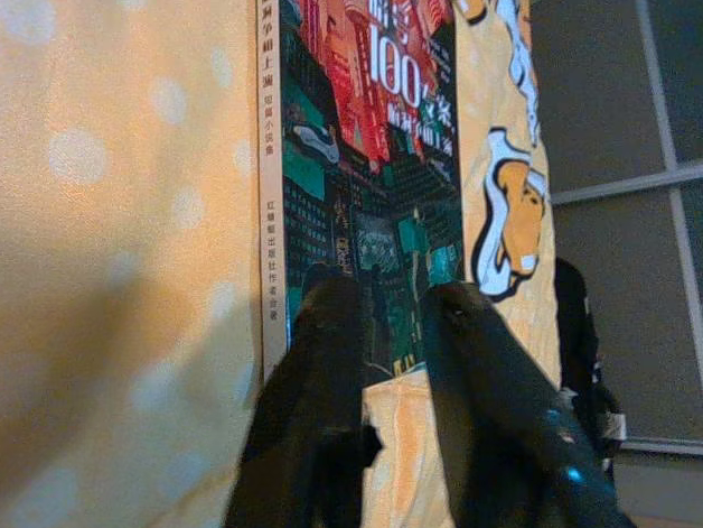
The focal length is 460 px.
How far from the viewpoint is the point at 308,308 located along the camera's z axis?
90 mm

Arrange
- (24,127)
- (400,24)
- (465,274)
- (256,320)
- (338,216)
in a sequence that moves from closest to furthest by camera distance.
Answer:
(24,127) → (256,320) → (338,216) → (400,24) → (465,274)

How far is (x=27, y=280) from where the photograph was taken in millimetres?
94

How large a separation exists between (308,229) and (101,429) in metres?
0.08

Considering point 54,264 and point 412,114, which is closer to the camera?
point 54,264

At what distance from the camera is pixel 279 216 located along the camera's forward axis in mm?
149

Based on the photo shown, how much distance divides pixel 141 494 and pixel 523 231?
0.38m

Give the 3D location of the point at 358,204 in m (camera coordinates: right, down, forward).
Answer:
(0.003, -0.023, 0.184)

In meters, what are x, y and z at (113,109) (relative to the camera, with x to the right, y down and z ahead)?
(-0.057, -0.037, 0.111)

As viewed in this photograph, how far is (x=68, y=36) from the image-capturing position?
104 millimetres

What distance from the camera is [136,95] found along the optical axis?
11.6 cm

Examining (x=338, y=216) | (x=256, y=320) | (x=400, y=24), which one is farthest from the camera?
(x=400, y=24)

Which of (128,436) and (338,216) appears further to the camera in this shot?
(338,216)

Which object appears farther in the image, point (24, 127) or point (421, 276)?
point (421, 276)

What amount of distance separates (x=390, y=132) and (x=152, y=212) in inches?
4.83

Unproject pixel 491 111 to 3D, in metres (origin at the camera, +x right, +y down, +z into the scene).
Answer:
(0.114, -0.124, 0.370)

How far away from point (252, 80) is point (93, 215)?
0.225 ft

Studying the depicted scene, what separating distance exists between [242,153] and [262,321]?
5.3 cm

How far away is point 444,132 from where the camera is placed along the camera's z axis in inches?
10.12

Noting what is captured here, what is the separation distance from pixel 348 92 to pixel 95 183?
107 millimetres

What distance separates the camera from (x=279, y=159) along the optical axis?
150mm

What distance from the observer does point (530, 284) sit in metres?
0.42

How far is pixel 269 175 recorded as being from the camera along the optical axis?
0.491ft
